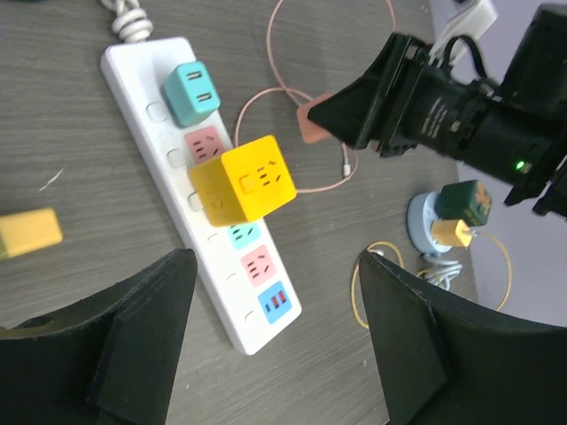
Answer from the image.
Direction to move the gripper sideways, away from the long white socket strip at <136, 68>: right.
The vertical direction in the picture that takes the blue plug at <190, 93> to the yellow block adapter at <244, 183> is down.
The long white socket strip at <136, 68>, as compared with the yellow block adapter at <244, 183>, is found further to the left in the image.
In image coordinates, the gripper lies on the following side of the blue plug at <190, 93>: right.
